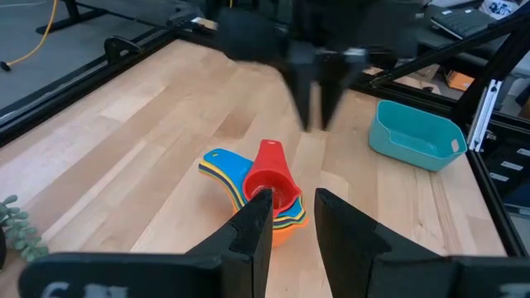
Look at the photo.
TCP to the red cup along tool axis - 19.3 cm
